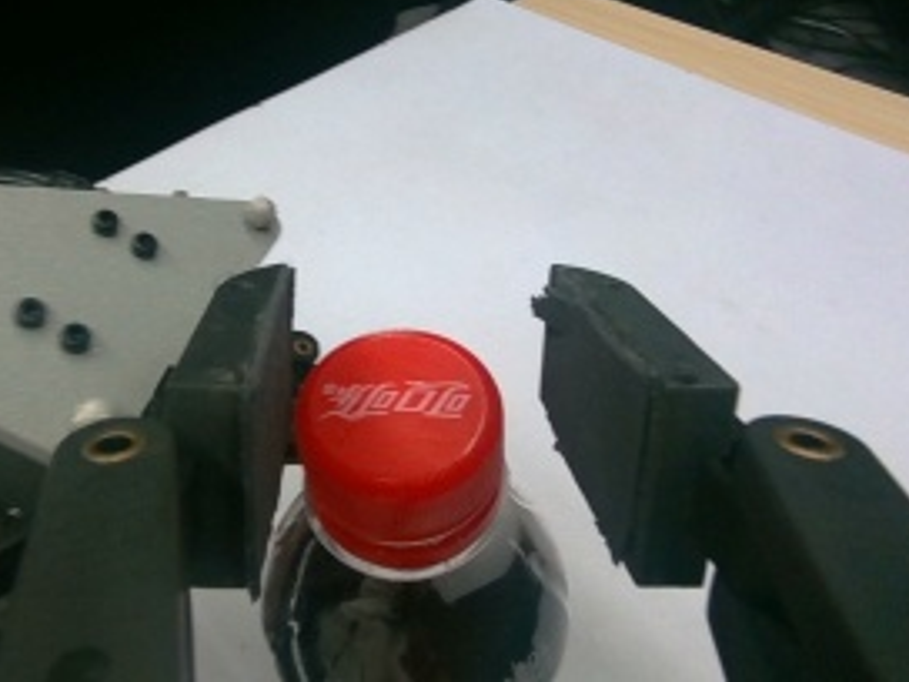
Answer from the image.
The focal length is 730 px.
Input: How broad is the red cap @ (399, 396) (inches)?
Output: 0.9
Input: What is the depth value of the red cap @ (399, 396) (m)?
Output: 0.093
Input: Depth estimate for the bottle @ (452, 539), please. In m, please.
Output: 0.090
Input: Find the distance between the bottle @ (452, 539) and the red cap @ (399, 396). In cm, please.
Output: 1.9
